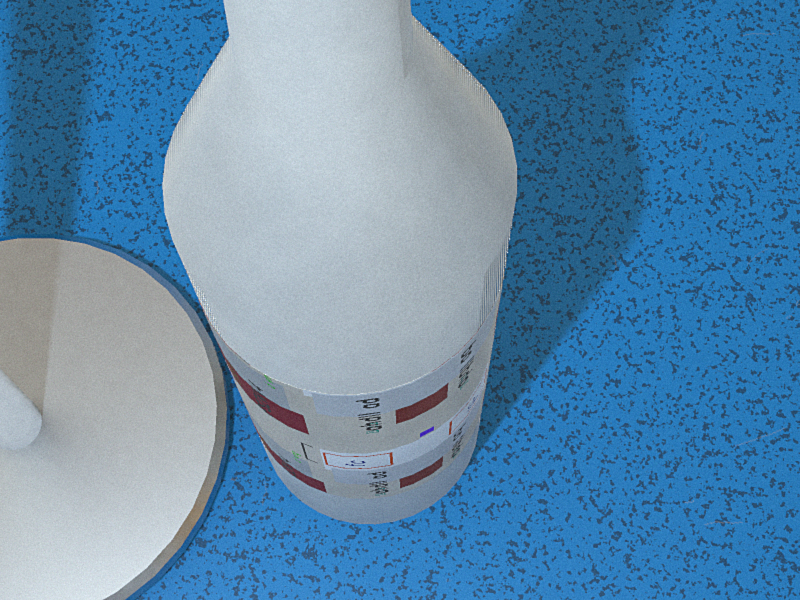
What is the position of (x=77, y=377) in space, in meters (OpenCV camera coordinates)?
(-0.111, 0.027, 0.440)

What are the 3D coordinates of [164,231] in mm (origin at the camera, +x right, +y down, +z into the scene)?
(-87, -25, 475)

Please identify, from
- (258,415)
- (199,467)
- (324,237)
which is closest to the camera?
(324,237)

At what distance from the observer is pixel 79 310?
17.67 inches

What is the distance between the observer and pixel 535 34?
0.503 m

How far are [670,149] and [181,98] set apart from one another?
0.188 meters

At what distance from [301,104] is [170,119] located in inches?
11.31

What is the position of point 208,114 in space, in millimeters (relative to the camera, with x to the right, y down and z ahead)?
(-36, -35, 241)

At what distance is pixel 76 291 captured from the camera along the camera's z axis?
45.1 centimetres

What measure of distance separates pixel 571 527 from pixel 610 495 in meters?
0.018

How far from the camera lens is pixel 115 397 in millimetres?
437

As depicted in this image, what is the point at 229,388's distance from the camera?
0.452m

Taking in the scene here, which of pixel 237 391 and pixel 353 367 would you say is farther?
pixel 237 391

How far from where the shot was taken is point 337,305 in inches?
9.97

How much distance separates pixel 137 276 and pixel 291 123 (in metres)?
0.244

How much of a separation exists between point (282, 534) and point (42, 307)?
0.116m

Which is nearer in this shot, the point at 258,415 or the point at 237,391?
the point at 258,415

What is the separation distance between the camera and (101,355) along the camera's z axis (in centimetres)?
44.3

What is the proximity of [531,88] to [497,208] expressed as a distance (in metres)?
0.241

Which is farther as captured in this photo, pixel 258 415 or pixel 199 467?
pixel 199 467

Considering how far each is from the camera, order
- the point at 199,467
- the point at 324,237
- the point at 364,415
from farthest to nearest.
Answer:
1. the point at 199,467
2. the point at 364,415
3. the point at 324,237

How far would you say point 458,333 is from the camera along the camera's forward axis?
11.22 inches

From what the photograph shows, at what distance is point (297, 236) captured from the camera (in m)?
0.241
